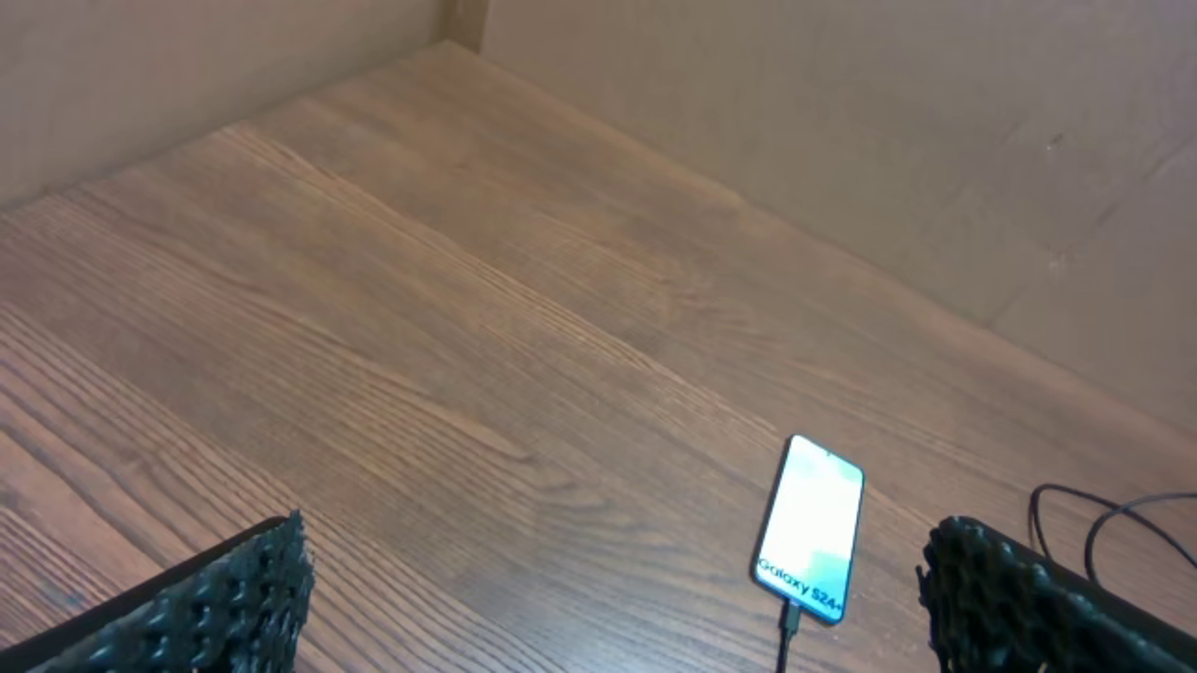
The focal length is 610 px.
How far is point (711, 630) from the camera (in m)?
0.426
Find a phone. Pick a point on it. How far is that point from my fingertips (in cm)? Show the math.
Where the fingertips would meet: at (594, 552), depth ~ 9.5 cm
Phone: at (808, 535), depth ~ 49.5 cm
Ahead = object depth - fingertip depth = 49.5 - 9.5 = 40.0 cm
Right of the fingertips ~ 17.1 cm
Down from the fingertips ~ 12.8 cm
Straight-line distance = sqrt(ahead**2 + right**2 + down**2) = sqrt(40.0**2 + 17.1**2 + 12.8**2) = 45.3 cm
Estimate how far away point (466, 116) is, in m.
0.774
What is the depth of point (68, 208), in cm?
49.8
